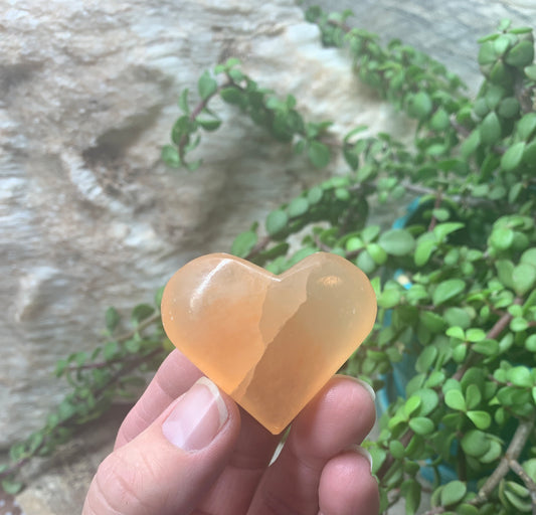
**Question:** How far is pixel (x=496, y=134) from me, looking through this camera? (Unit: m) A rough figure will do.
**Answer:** Approximately 0.24m

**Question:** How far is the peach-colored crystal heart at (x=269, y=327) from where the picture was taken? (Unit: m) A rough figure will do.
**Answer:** Approximately 0.17m

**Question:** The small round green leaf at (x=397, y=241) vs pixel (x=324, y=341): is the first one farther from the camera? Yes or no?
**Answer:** Yes

